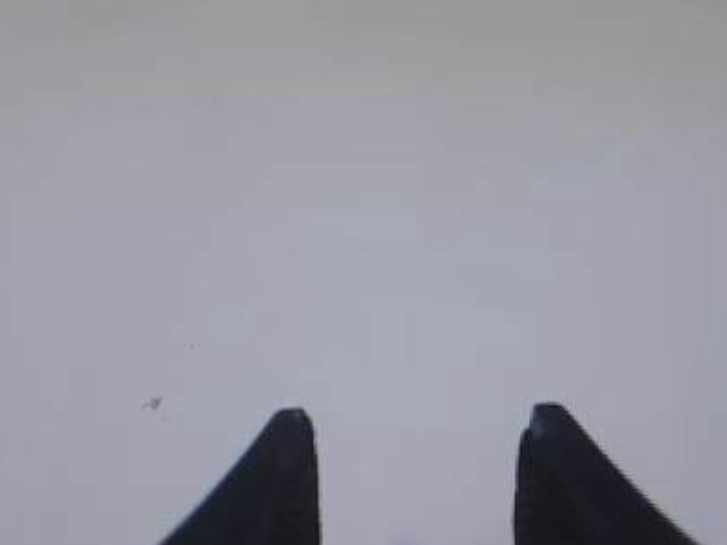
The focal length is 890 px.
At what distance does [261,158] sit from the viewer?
1.495ft

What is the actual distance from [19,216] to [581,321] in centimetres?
27.0

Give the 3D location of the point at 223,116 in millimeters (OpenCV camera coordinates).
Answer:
(-74, -83, 475)

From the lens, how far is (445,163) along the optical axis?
44.6cm

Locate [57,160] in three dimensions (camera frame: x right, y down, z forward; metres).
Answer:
(-0.154, -0.057, 0.461)

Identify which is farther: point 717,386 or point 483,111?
point 483,111

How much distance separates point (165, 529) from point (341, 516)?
6.6 centimetres

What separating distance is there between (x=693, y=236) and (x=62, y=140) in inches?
12.55

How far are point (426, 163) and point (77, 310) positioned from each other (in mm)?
179

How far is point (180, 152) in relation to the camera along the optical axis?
0.461 meters

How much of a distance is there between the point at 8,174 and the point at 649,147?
0.323m

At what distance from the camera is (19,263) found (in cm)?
42.2

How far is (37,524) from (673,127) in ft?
1.136

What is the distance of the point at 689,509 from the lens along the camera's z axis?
33.3 cm

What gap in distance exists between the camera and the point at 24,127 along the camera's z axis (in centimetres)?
47.7

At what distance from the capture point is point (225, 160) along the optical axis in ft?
1.496

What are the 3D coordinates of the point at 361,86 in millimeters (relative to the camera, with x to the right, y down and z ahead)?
(-1, -102, 485)

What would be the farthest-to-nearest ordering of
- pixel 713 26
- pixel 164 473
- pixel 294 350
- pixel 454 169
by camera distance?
1. pixel 713 26
2. pixel 454 169
3. pixel 294 350
4. pixel 164 473

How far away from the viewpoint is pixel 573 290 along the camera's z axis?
0.396 meters

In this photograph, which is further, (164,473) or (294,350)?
(294,350)

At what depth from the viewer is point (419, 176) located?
44.2cm

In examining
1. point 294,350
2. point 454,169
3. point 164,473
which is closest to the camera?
point 164,473

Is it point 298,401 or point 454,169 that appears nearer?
point 298,401
